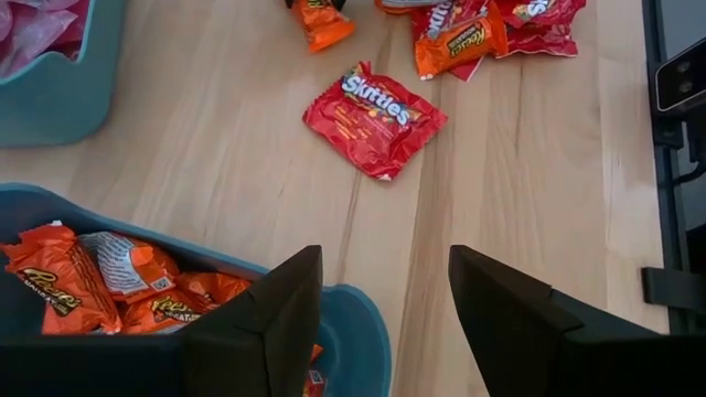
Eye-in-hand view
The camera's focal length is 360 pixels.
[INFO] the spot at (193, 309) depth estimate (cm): 18.8
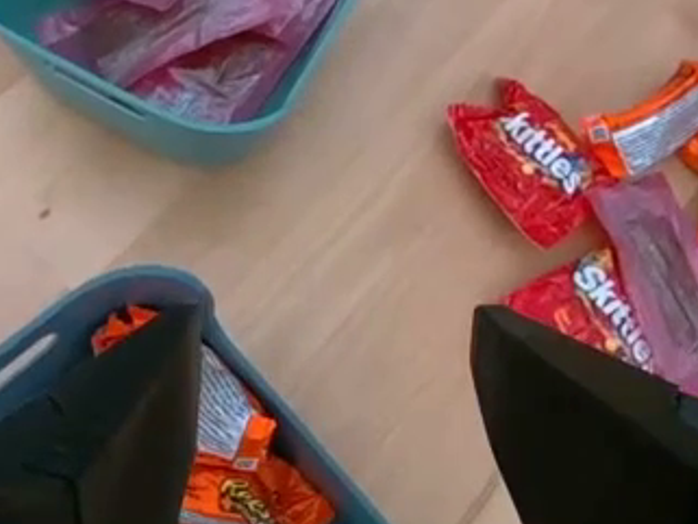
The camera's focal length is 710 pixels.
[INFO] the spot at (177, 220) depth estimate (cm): 31.8
